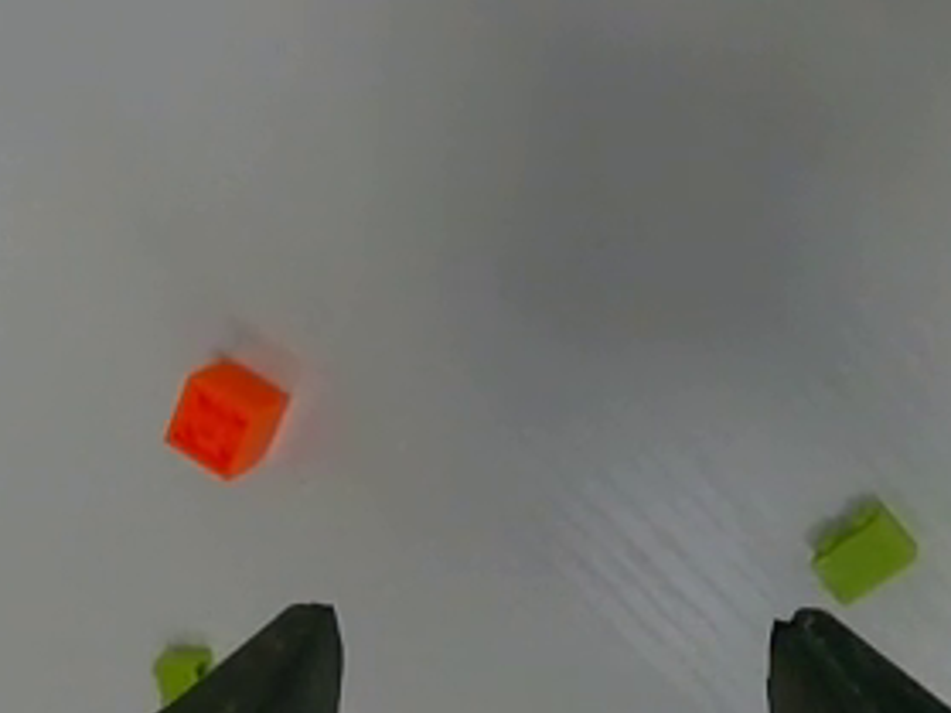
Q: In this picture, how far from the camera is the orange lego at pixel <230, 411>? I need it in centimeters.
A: approximately 25.8 cm
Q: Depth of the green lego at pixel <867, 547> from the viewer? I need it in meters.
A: approximately 0.235 m
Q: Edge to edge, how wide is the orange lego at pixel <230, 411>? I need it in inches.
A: approximately 0.7 in
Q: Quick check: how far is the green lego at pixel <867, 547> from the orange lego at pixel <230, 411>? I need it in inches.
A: approximately 4.8 in
